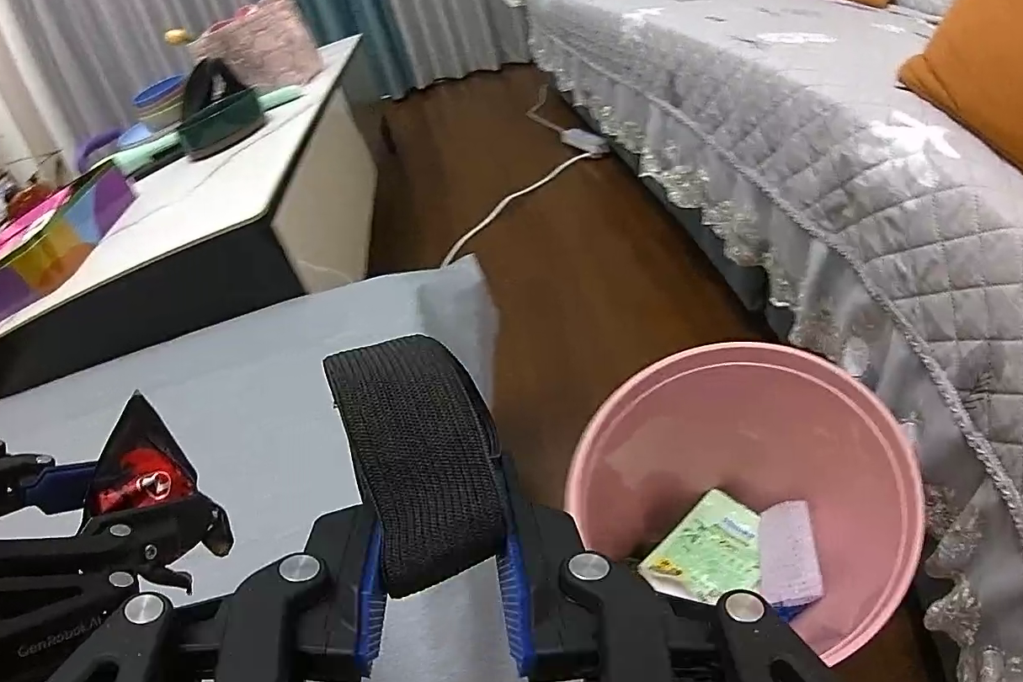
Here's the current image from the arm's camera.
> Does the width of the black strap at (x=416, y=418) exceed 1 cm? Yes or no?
yes
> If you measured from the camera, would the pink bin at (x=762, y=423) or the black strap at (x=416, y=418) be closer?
black strap
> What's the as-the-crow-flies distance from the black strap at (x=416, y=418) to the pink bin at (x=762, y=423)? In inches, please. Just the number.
15.0
